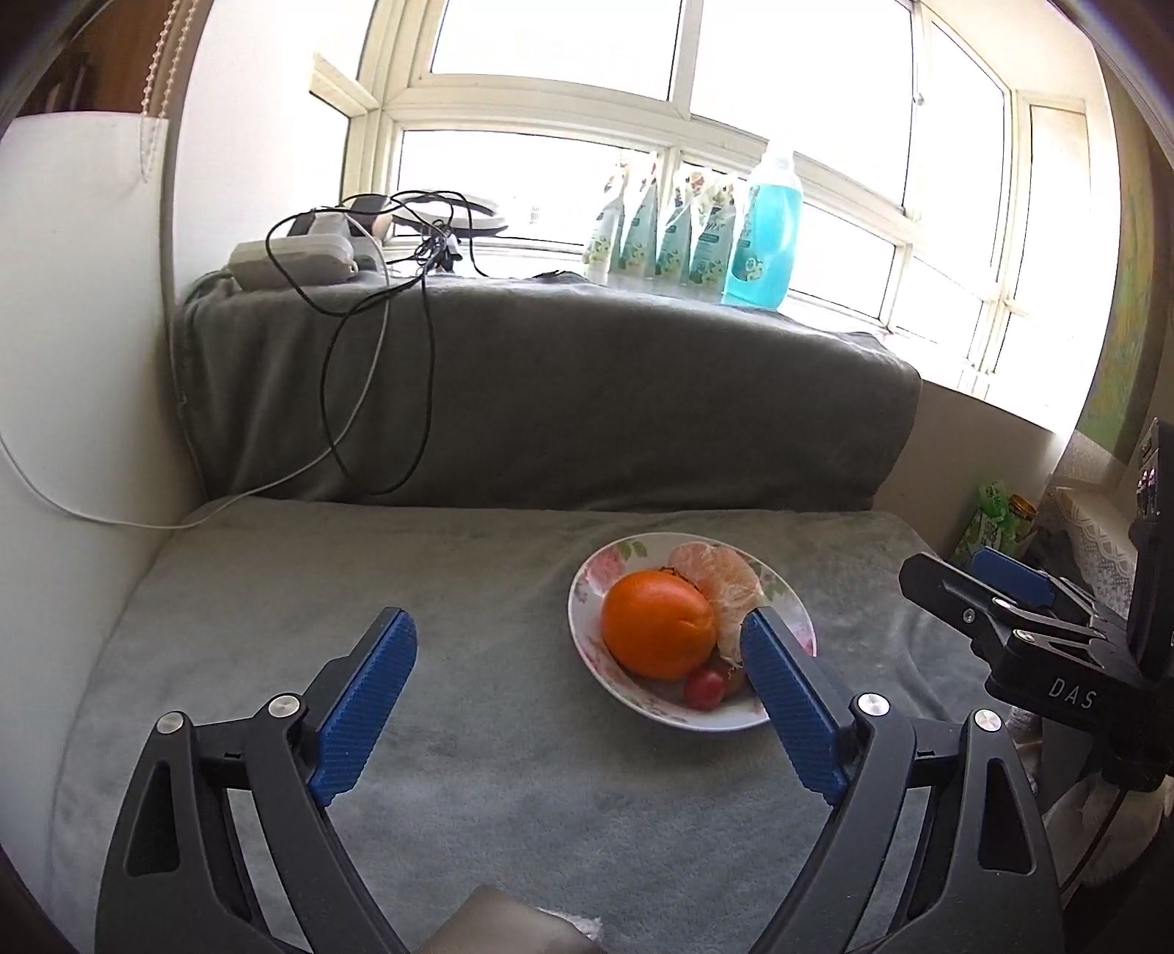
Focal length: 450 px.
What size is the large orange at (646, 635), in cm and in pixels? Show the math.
Real size ≈ 6.3 cm
Edge pixels: (619, 663), (694, 588)
Size in pixels = sqrt((694 - 619)^2 + (663 - 588)^2) = 106 px
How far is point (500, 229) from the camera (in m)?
0.706
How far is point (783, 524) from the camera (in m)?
0.444
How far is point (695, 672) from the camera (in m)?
0.246
